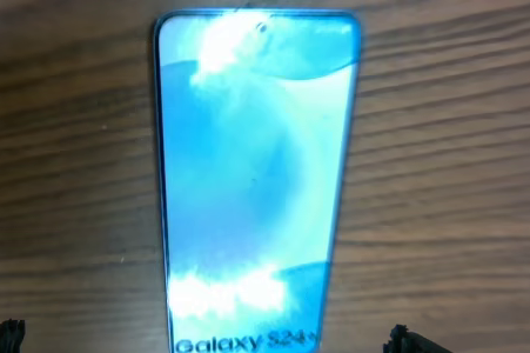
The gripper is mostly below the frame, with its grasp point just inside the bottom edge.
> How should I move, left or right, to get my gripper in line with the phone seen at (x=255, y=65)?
right
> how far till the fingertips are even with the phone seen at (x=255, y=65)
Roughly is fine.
7 cm
